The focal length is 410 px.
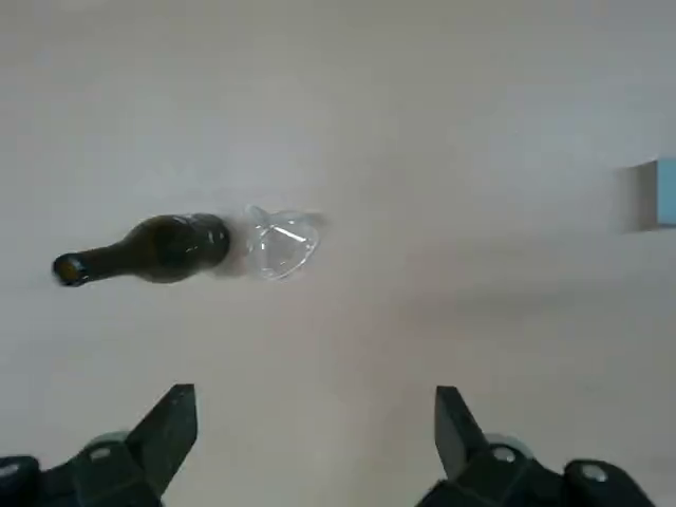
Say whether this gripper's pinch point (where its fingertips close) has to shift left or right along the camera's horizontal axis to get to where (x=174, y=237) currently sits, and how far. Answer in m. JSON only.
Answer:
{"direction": "left", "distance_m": 0.186}

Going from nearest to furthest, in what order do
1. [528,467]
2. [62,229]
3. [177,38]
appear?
[528,467], [177,38], [62,229]

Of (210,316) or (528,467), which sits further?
(210,316)

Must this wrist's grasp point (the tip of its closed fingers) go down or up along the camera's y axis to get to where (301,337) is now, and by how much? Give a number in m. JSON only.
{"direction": "down", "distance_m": 0.070}

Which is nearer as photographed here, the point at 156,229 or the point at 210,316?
the point at 156,229

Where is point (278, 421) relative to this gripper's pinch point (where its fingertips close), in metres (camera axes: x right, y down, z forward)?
(-0.090, 0.209, 0.497)

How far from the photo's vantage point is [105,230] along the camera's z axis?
0.632m

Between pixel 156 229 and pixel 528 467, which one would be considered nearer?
pixel 528 467

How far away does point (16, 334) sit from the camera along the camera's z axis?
66.0 cm

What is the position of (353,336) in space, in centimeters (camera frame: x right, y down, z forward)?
(2.1, 11.8, 63.0)

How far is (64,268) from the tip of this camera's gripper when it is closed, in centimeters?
29.7

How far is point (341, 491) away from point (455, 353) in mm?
294

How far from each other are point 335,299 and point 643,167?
483 mm

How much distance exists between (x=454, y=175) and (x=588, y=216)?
20.4cm

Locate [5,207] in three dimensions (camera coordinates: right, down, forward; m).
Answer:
(-0.524, -0.081, 0.637)

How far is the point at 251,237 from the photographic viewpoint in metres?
0.619

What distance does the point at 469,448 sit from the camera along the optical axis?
0.344ft

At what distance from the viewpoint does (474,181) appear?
59.3 centimetres

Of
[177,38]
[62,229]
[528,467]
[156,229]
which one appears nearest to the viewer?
[528,467]

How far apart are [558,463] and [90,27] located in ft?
3.177

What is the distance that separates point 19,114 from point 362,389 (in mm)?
673

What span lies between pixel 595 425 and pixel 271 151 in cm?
64.4

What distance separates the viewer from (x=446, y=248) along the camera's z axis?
607mm

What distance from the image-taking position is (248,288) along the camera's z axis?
631 mm

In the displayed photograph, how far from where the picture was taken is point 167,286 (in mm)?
638

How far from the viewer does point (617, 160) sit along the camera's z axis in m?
0.580

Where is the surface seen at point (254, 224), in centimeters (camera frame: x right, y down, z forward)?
(-12.9, -5.3, 61.7)
